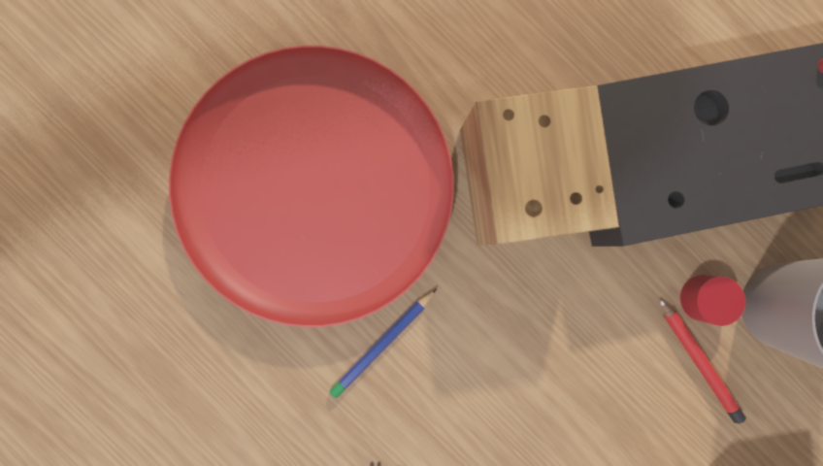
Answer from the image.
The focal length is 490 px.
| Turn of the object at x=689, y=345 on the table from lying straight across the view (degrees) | 56 deg |
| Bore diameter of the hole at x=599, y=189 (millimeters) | 5 mm |
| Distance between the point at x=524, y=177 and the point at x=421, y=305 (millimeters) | 111 mm |
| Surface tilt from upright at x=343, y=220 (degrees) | 90 deg |
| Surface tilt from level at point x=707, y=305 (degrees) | 0 deg |
